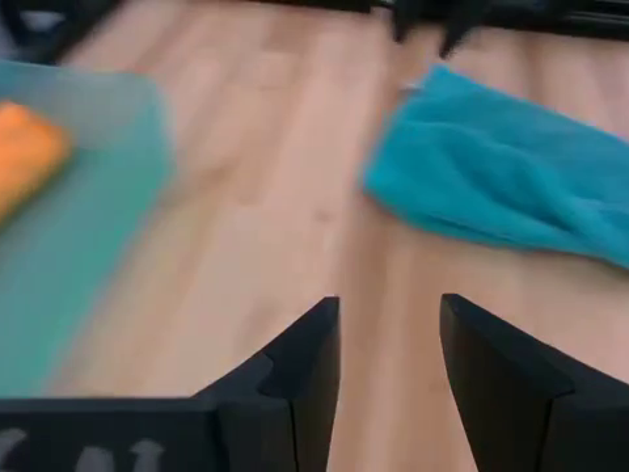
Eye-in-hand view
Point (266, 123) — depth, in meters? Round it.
0.38 meters from the camera.
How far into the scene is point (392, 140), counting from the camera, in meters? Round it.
Approximately 0.34 meters.
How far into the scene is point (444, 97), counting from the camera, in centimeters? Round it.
Looks like 39 centimeters.
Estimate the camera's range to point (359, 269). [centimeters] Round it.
Roughly 29 centimeters.
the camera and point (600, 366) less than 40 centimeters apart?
Yes.
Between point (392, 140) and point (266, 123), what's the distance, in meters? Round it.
Around 0.12 meters, point to point.
